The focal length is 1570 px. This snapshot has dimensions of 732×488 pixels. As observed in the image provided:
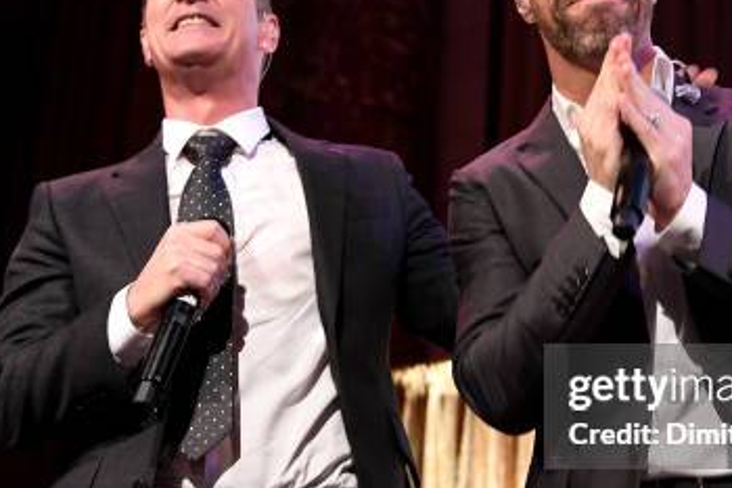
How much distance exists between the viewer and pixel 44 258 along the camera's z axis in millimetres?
2182

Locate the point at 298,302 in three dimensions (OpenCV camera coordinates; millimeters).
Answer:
(-90, 77, 2073)

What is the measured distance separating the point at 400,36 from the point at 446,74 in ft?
1.37

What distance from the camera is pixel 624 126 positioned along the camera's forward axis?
5.62 feet

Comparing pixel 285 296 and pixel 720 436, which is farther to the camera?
pixel 285 296

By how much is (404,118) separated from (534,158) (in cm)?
382

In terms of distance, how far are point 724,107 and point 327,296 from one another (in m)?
0.56

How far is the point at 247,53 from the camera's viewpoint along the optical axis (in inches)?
91.8

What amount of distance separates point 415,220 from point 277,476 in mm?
512

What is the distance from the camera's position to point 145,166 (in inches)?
88.0

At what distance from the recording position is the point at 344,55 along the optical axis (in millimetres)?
5755

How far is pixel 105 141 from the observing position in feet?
20.6

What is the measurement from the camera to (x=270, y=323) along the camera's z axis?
2.05 meters

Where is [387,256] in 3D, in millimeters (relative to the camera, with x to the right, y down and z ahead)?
(31, 17, 2174)

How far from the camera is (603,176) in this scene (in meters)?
1.72

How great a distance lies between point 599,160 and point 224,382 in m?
0.57

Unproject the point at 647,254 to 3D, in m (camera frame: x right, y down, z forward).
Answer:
(0.34, 0.01, 1.85)

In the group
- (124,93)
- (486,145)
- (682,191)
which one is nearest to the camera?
(682,191)

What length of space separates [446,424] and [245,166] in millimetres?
3296

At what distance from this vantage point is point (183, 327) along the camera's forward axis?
72.1 inches

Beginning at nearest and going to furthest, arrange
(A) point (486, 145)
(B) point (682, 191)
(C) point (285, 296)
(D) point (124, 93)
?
(B) point (682, 191), (C) point (285, 296), (A) point (486, 145), (D) point (124, 93)

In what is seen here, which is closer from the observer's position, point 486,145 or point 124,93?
point 486,145
